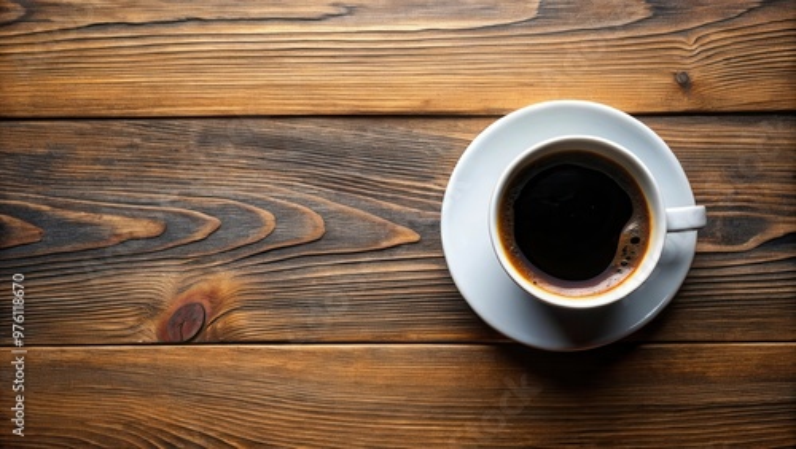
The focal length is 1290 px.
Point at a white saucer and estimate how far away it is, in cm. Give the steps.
Location: (486, 263)
Opposite edges: (540, 104), (572, 349)
Span in pixels = sqrt((572 - 540)^2 + (349 - 104)^2) = 247 px
True span: about 14.1 cm
Depth = focal length * true span / span in pixels = 1290 * 14.1 / 247 = 73.6 cm
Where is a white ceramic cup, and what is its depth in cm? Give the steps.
Location: (655, 210)
Opposite edges: (489, 228), (706, 217)
Span in pixels = sqrt((706 - 489)^2 + (228 - 217)^2) = 217 px
True span: about 11.8 cm
Depth = focal length * true span / span in pixels = 1290 * 11.8 / 217 = 70.1 cm
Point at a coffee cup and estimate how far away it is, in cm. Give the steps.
Location: (581, 222)
Opposite edges: (489, 217), (701, 226)
Span in pixels = sqrt((701 - 489)^2 + (226 - 217)^2) = 212 px
True span: about 11.8 cm
Depth = focal length * true span / span in pixels = 1290 * 11.8 / 212 = 71.8 cm
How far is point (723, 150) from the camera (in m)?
0.76
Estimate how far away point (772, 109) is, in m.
0.77
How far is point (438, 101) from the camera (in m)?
0.77
